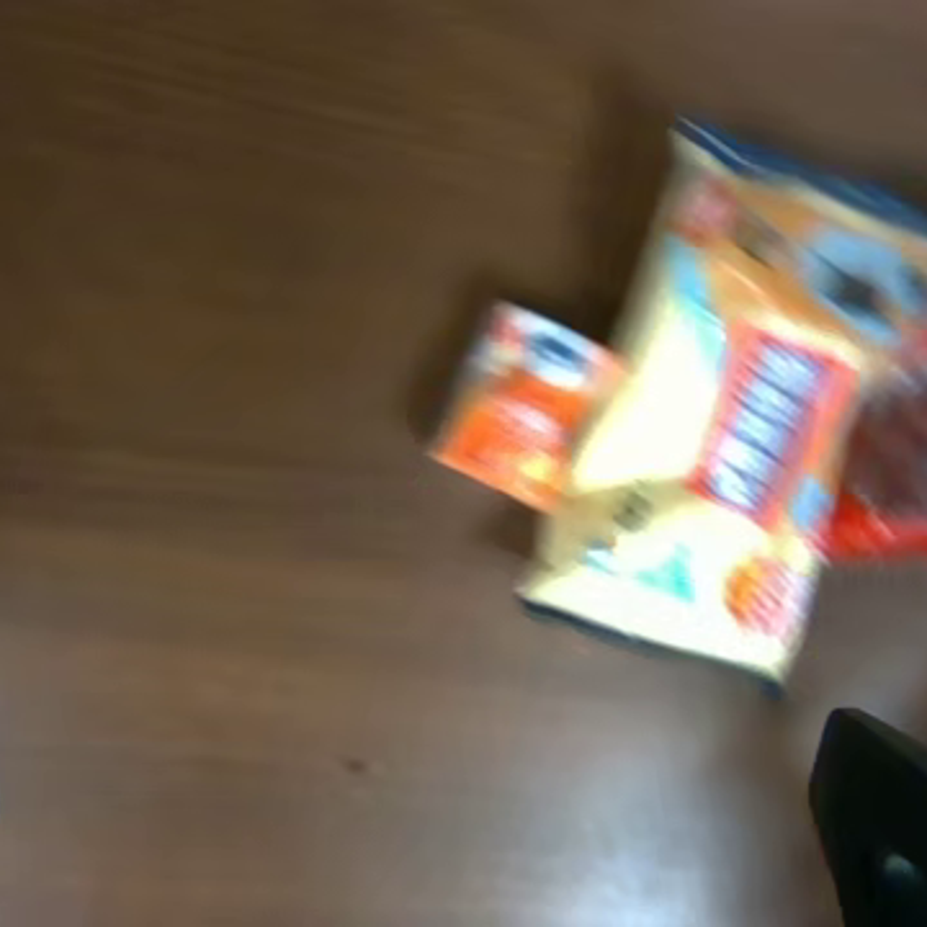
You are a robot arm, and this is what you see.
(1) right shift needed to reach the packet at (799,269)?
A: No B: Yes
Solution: B: Yes
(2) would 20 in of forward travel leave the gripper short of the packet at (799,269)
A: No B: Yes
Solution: A: No
